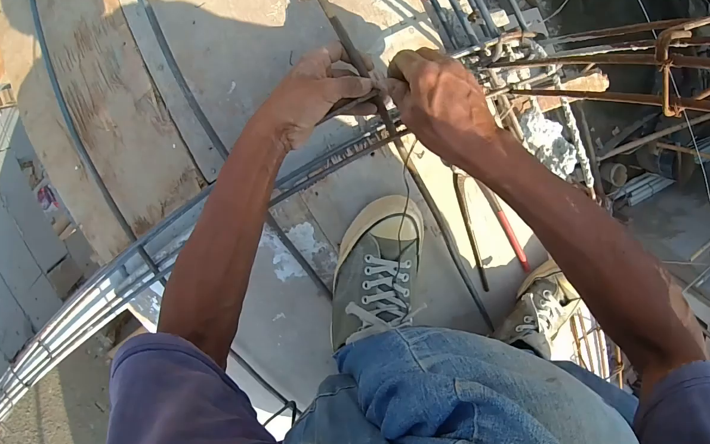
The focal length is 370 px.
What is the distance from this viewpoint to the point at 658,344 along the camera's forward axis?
0.191 m

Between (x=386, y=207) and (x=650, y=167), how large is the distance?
6077 mm

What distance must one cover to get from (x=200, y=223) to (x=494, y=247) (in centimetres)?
38.8

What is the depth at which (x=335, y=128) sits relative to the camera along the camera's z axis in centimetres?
44.8

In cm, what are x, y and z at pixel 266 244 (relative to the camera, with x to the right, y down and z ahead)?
(-11.7, 2.8, 47.4)

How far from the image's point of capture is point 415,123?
305 millimetres

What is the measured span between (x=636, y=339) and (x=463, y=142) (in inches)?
8.14

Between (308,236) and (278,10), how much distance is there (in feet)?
0.962

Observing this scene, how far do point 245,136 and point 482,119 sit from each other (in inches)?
8.08

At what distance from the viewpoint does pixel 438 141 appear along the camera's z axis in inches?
11.60

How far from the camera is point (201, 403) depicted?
0.687 ft

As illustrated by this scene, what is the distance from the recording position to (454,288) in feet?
1.686

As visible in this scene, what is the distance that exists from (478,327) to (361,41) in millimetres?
433

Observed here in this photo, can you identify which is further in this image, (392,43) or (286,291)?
(286,291)

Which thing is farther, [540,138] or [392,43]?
[540,138]

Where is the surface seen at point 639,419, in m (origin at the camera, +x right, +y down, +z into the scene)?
(0.200, 0.138, 0.174)

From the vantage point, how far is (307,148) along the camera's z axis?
45.7 centimetres

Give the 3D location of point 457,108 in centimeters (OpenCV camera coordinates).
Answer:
(8.1, -9.4, 28.0)

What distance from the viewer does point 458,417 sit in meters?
0.155

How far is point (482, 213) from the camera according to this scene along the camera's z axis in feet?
1.577
